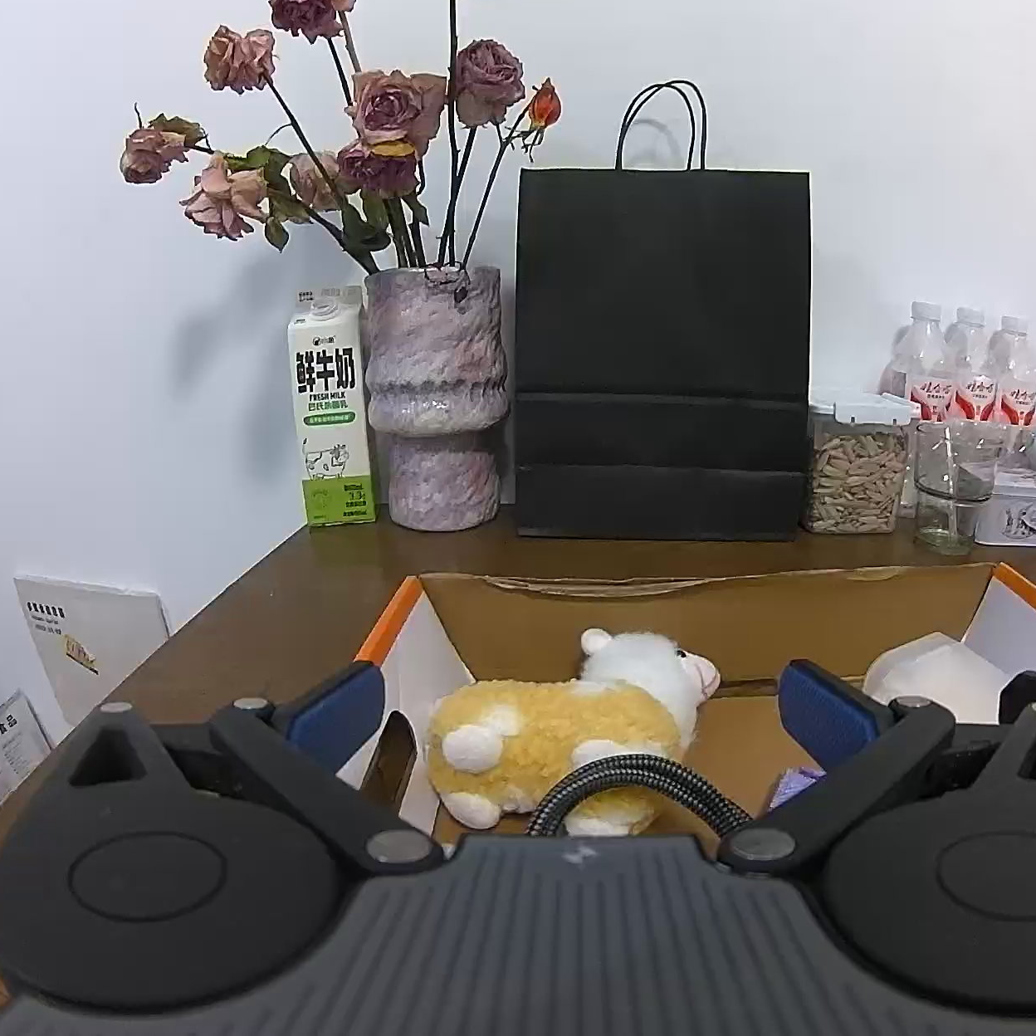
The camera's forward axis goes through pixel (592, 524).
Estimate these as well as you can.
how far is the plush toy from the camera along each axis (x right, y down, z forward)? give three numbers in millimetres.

[-30, 84, 216]

